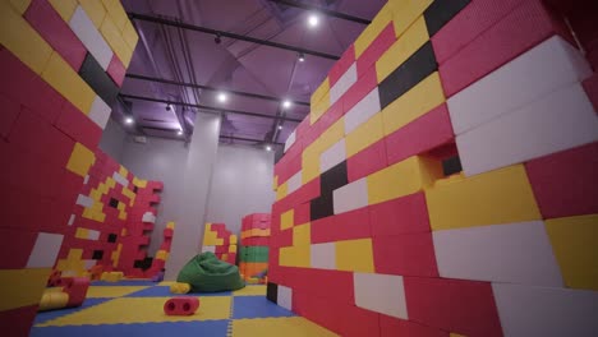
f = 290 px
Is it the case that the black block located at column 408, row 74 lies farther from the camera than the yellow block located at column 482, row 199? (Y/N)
Y
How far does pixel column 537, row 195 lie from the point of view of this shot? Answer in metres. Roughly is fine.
0.60 metres
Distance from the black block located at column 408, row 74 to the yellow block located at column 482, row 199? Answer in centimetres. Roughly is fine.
47 centimetres
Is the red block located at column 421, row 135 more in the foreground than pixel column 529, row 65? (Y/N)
N
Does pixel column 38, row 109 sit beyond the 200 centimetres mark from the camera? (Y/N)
N
